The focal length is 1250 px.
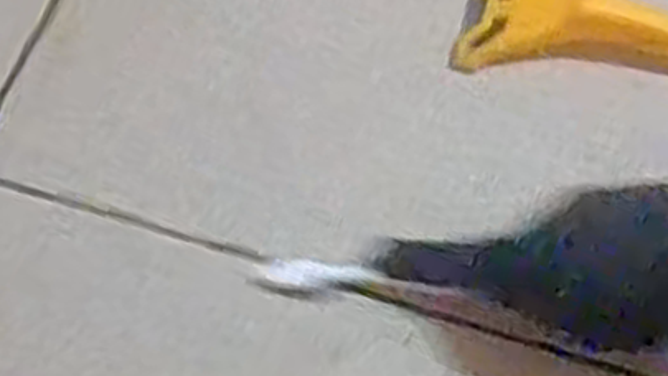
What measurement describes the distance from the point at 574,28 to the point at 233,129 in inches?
6.61

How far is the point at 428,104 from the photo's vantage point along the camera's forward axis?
1.944 feet

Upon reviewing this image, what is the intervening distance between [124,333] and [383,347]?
111 mm

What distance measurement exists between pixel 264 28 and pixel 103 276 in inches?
5.76

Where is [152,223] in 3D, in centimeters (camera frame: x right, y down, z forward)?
(-8.0, 1.6, 56.8)

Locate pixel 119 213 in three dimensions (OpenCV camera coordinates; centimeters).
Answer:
(-9.5, 1.1, 57.1)

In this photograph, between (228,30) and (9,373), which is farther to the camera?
(228,30)

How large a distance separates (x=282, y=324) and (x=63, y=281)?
99 mm

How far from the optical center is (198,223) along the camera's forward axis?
1.854 ft

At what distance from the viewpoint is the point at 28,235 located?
0.571 meters

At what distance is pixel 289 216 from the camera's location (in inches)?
22.07

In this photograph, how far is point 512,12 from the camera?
0.593m

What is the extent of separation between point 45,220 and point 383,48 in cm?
17.7

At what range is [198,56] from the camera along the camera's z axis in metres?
0.612

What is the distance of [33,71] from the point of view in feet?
2.017

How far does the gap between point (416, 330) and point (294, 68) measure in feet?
0.481

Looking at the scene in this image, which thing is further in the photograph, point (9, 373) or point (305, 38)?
point (305, 38)

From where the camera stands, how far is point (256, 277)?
0.550 meters

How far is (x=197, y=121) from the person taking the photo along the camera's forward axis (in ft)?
1.947

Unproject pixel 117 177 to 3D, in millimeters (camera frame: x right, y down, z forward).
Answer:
(-97, -5, 578)
